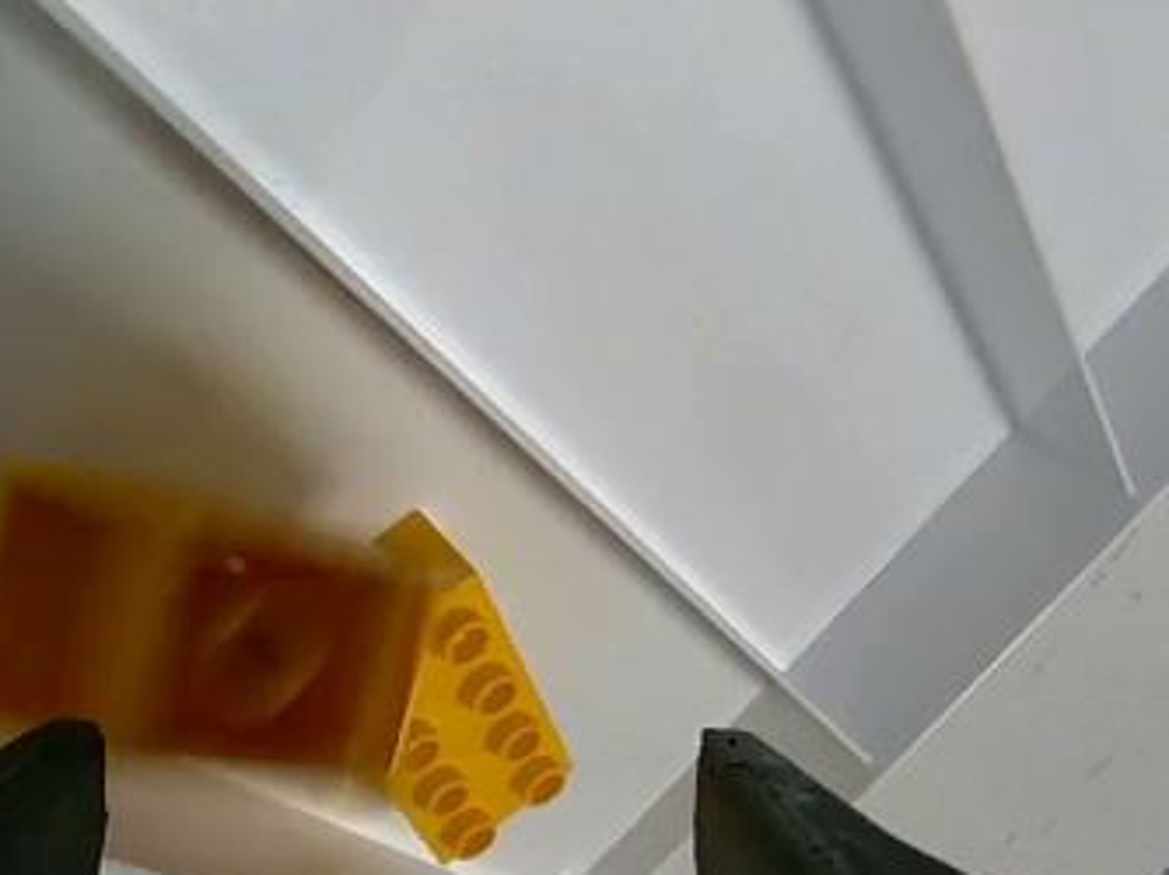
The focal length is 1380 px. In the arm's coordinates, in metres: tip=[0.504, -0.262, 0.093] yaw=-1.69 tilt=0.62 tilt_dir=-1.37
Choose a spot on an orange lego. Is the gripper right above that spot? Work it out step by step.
Orange lego: pixel (194, 624)
Spot straight below the gripper: (229, 570)
Error right in the picture: about -0.007 m
Error up in the picture: about -0.004 m
Picture right, in the arm's axes = (cos(yaw), sin(yaw)) = (cos(-1.69), sin(-1.69)) = (-0.119, -0.993)
Picture up, in the arm's axes = (-sin(yaw), cos(yaw)) = (0.993, -0.119)
Move = error right * picture right + error up * picture up = -0.007 * (-0.119, -0.993) + (-0.004) * (0.993, -0.119) = (-0.003, 0.007) m
Goal = tip + move = (0.504, -0.262) + (-0.003, 0.007) = (0.501, -0.255) m
Length of the move = sqrt((-0.003)^2 + 0.007^2) = 0.008 m
Lined up (within 0.02 m)? 0.008 < 0.02, so yes
